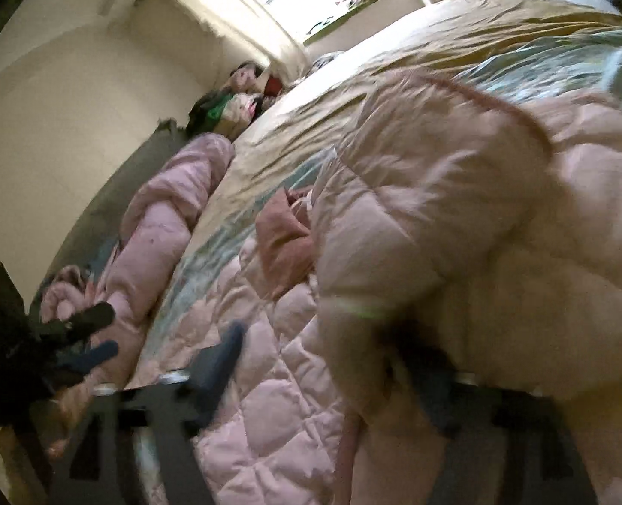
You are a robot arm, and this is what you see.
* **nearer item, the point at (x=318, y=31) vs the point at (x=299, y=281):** The point at (x=299, y=281)
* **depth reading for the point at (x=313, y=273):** 255 millimeters
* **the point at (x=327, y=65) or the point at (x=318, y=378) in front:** The point at (x=318, y=378)
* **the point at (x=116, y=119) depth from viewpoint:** 1582 millimeters
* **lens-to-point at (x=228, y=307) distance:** 334 millimeters
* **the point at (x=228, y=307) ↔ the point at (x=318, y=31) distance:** 2664 millimeters
